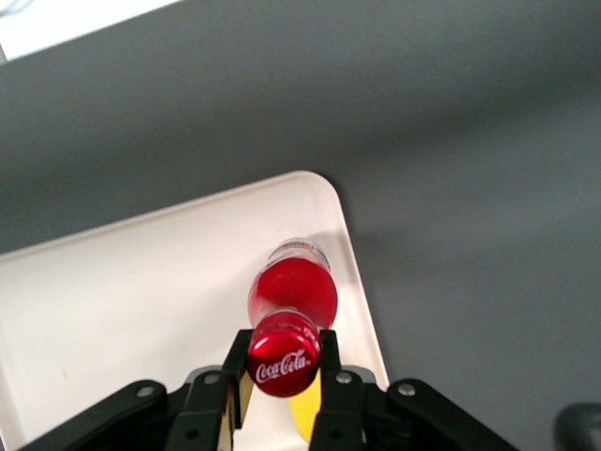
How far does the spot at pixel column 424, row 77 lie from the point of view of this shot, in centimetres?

It's 33.1cm away.

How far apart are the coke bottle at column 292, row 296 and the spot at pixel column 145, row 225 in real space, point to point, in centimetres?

Roughly 22.2cm in a straight line.

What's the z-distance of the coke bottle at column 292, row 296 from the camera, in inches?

About 7.0in from the camera.

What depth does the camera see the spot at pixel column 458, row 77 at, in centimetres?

That's 33.1cm.

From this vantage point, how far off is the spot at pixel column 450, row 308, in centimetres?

The camera is 34.3cm from the spot at pixel column 450, row 308.

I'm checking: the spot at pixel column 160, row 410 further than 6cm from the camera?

yes

